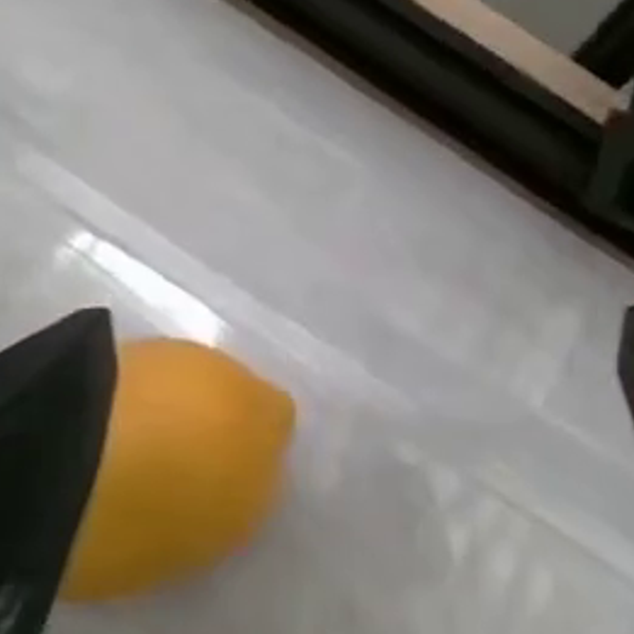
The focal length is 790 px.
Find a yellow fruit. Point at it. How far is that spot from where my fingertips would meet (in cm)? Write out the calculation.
Where the fingertips would meet: at (369, 344), depth ~ 10.9 cm
Yellow fruit: at (159, 462), depth ~ 16.7 cm
Ahead = object depth - fingertip depth = 16.7 - 10.9 = 5.8 cm
Right of the fingertips ~ -3.9 cm
Down from the fingertips ~ 3.5 cm
Straight-line distance = sqrt(ahead**2 + right**2 + down**2) = sqrt(5.8**2 + (-3.9)**2 + 3.5**2) = 7.8 cm
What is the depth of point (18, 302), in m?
0.212
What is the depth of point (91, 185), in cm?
22.3
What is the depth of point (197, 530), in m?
0.172
